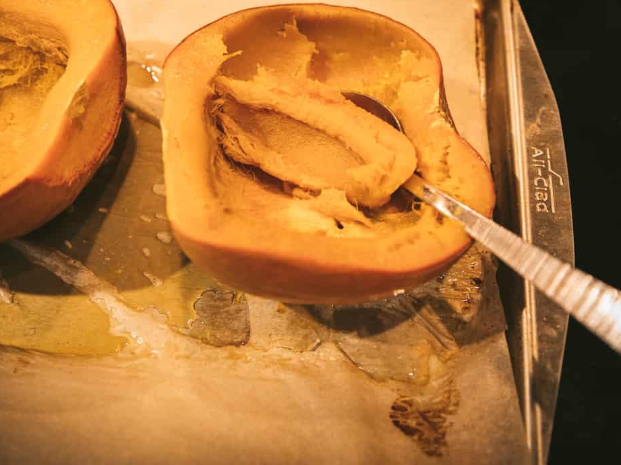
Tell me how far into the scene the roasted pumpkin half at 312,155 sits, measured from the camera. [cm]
34.3 cm.
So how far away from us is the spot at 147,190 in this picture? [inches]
14.7 in.
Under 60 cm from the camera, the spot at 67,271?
Yes.
